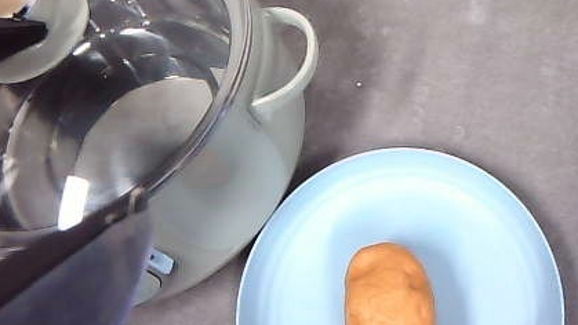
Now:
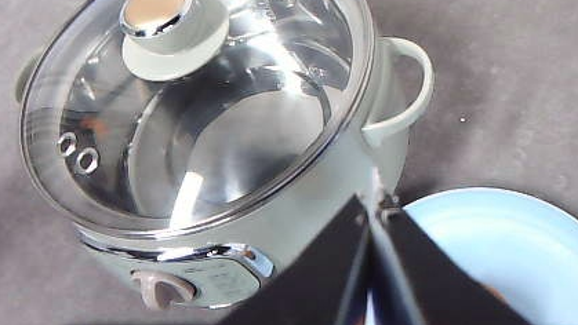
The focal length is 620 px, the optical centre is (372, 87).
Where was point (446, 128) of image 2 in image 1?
[343, 95]
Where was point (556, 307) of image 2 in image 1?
[467, 256]
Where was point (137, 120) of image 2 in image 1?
[8, 130]
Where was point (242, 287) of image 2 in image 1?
[140, 288]
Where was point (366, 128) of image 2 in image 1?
[254, 104]
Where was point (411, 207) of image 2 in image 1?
[315, 178]
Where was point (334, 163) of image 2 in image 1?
[224, 144]
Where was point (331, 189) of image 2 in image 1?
[227, 172]
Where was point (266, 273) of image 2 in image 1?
[167, 270]
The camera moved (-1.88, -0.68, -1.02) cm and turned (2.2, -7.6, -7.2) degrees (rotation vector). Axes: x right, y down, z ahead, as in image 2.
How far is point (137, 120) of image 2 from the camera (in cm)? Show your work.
Match in image 1: (8, 130)
Lens distortion: small
With the camera's turn undone = (8, 130) rotated by (-2.2, 7.6, 7.2) degrees = (107, 112)
Disparity in x = 107 - 137 = -30 px
Pixels from centre = 107 - 372 = -265 px
Depth = (focal length × move right - pixels from centre × move ahead) / disparity = (620 × (-1.88) - (-265) × (-1.02)) / (-30) = (-1165.6 - 270.3) / (-30) = -1435.9 / (-30) = 47.9 cm
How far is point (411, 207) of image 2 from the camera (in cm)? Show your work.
Match in image 1: (315, 178)
Lens distortion: small
With the camera's turn undone = (315, 178) rotated by (-2.2, 7.6, 7.2) degrees = (385, 199)
Disparity in x = 385 - 411 = -26 px
Pixels from centre = 385 - 372 = 13 px
Depth = (focal length × move right - pixels from centre × move ahead) / disparity = (620 × (-1.88) - 13 × (-1.02)) / (-26) = (-1165.6 - (-13.26)) / (-26) = -1152.34 / (-26) = 44.3 cm
